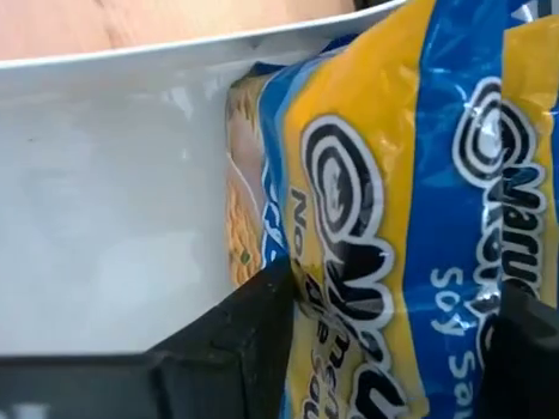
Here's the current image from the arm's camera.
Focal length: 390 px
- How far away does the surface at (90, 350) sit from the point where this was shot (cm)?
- around 16.0 centimetres
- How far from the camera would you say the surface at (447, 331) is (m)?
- around 0.063 metres
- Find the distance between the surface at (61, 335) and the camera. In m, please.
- around 0.155 metres
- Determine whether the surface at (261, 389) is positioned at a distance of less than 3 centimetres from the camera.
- no
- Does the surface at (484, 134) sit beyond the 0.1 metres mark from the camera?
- no
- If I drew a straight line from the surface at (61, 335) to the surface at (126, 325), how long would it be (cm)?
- around 2.2 centimetres
